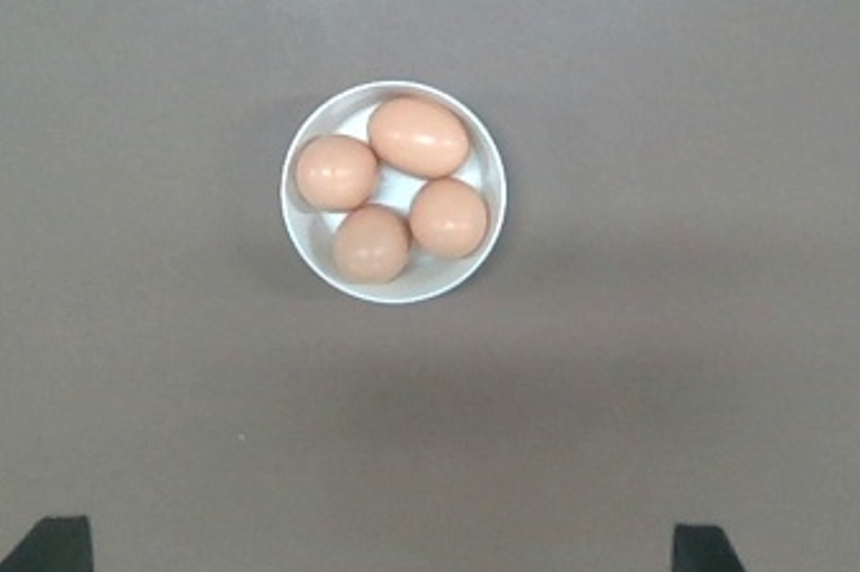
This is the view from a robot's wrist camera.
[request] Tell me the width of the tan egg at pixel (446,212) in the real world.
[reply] 41 mm.
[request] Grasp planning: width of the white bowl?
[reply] 121 mm.
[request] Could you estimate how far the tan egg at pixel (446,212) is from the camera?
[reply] 524 mm.
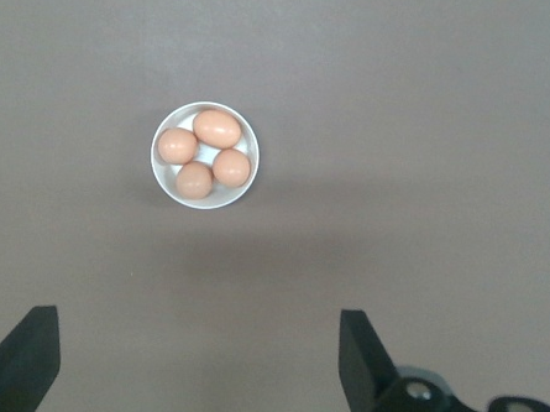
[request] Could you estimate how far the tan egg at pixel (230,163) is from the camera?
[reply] 531 mm.
